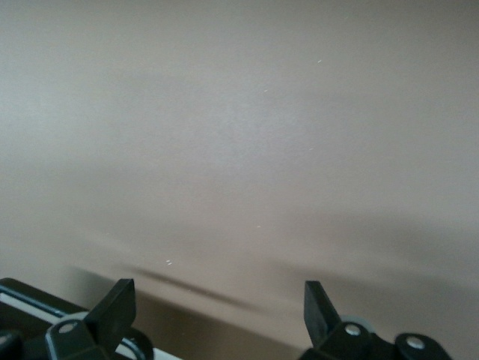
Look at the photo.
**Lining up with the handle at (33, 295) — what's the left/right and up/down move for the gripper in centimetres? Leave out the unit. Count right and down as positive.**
[-16.4, +4.5]

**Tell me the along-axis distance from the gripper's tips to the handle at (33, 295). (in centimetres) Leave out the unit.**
7.4

